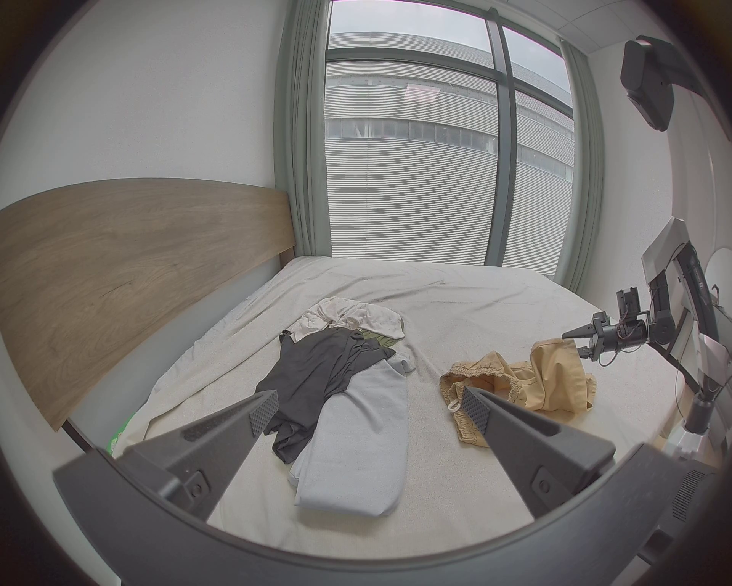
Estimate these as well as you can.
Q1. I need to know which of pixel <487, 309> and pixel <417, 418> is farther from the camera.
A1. pixel <487, 309>

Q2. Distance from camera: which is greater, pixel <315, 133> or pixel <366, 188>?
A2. pixel <366, 188>

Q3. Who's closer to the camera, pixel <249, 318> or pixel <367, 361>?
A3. pixel <367, 361>

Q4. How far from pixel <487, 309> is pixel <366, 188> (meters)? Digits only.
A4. 1.144

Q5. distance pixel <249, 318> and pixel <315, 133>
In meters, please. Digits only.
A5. 1.185

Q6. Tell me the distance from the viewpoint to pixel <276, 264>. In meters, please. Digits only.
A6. 1.233

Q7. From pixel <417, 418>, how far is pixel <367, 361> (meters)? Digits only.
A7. 0.169

